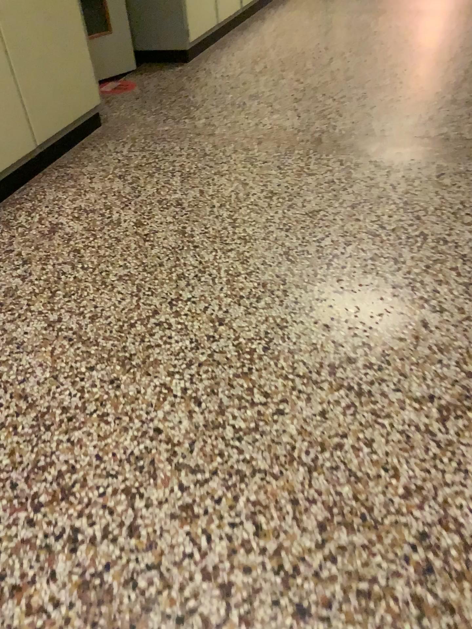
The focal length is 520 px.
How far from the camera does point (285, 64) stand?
4.03 m

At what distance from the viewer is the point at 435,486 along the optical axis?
1232 mm

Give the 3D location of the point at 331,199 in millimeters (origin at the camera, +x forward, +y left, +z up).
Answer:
(2348, -437, 490)

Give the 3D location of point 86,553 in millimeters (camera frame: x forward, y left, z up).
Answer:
(1180, 337, -555)

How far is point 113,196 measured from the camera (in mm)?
2494

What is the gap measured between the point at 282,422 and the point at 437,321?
63cm

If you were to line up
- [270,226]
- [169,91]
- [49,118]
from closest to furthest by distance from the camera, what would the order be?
1. [270,226]
2. [49,118]
3. [169,91]

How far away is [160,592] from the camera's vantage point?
110cm

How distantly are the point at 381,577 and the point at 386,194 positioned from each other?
170 cm

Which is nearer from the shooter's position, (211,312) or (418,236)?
(211,312)

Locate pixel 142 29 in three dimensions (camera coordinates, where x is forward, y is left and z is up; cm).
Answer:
(403, 71, 216)

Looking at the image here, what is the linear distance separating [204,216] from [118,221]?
384mm

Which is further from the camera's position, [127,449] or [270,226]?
[270,226]

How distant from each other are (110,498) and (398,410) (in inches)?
30.9

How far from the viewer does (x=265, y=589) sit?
1090 mm

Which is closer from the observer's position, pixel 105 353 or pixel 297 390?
pixel 297 390

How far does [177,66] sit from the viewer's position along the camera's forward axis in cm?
414

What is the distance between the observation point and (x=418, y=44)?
13.9ft

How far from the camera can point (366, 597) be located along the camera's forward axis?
1063 millimetres

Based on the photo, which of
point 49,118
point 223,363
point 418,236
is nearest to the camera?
point 223,363

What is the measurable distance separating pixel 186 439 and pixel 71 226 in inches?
51.1

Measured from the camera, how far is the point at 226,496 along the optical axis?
1264 millimetres

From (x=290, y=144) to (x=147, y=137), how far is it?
0.85 metres
